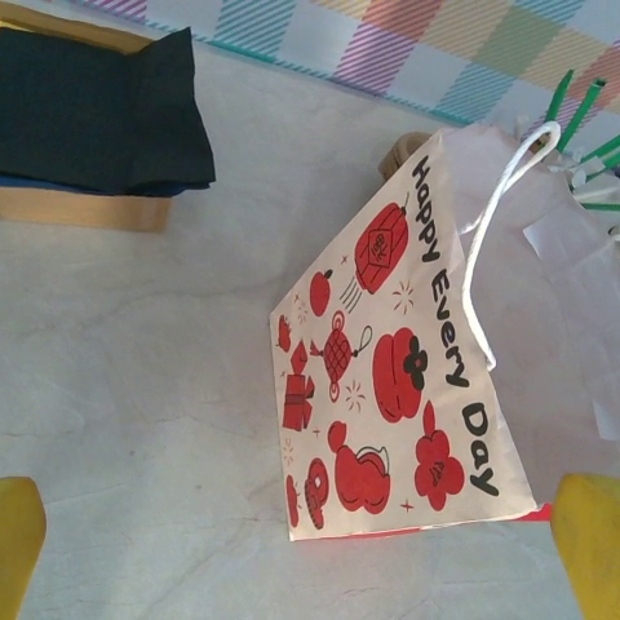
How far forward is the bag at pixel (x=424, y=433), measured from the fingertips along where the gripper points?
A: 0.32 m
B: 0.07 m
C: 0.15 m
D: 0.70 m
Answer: C
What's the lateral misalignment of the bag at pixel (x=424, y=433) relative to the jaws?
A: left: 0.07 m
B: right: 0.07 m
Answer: B
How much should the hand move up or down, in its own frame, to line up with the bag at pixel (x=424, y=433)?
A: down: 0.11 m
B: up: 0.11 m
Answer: A
